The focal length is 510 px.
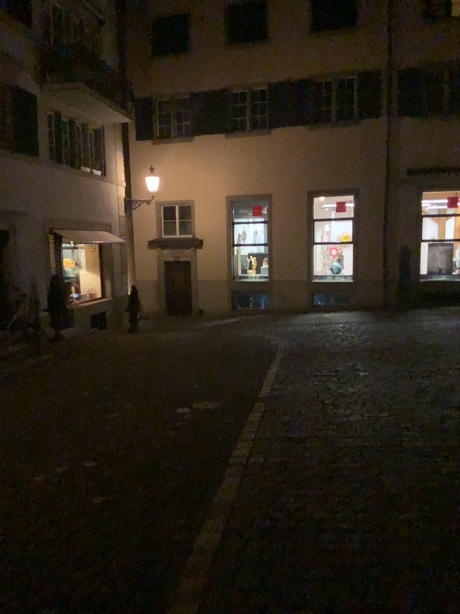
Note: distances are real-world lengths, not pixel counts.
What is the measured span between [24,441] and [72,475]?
2.90 ft

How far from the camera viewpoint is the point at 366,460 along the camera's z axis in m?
4.02

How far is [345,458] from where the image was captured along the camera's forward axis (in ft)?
13.4

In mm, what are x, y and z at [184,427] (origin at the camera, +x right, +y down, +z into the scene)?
(-436, 1238, 4980)

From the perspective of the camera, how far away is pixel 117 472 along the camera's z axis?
155 inches

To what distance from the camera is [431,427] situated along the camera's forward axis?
4.73 m

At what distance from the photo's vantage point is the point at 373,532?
9.64 ft

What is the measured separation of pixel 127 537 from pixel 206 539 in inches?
18.5

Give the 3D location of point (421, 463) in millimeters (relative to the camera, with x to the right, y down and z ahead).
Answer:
(1490, 1256, 3936)

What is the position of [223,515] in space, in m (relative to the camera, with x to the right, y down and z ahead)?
(-0.04, 1.37, 3.24)

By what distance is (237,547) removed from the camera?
286cm

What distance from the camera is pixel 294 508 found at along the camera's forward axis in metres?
3.29

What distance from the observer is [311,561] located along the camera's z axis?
268 centimetres

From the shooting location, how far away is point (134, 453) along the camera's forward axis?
170 inches
